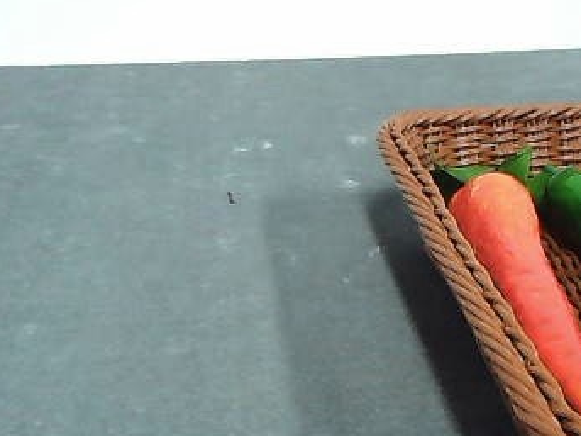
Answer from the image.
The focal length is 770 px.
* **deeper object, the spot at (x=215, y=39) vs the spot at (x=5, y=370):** The spot at (x=215, y=39)
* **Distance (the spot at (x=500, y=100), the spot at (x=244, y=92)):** 8.5 in
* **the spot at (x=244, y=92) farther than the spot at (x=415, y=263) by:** 10.1 in
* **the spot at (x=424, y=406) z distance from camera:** 12.3 in
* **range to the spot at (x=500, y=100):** 25.4 in
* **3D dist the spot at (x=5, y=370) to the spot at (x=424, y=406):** 7.2 in
